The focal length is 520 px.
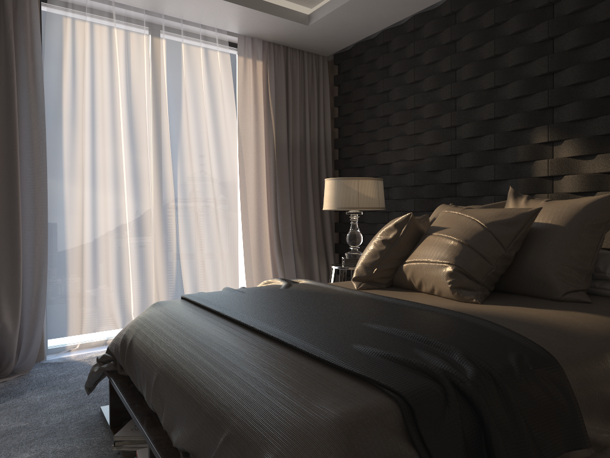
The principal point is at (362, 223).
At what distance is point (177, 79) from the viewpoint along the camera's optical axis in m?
4.09

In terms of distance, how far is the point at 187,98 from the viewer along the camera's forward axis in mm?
4188

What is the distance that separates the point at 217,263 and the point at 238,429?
323cm

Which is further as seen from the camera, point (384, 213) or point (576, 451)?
point (384, 213)

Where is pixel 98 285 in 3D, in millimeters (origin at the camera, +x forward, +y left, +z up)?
(3722, 1876, -437)

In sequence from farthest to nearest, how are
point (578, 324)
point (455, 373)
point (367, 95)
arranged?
1. point (367, 95)
2. point (578, 324)
3. point (455, 373)

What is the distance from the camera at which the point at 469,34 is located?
3.52 metres

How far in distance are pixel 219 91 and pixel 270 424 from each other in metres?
3.61

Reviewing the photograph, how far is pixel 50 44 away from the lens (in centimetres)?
349

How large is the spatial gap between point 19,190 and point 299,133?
2310mm

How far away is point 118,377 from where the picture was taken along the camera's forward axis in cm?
233

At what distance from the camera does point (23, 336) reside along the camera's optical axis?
10.9 feet

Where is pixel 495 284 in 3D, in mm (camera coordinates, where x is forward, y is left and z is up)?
(2418, -612, -281)

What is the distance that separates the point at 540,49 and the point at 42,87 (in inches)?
125

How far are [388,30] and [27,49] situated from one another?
101 inches

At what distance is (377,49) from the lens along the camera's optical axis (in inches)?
174

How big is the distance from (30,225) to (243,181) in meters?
1.63

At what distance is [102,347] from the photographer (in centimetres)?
374

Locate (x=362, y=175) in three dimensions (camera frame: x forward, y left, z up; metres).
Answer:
(4.69, 0.00, 0.44)

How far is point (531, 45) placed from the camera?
3.12m

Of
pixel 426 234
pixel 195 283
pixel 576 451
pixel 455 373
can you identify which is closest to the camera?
pixel 455 373

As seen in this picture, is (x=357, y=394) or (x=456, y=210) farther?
(x=456, y=210)

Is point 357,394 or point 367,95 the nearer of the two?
point 357,394
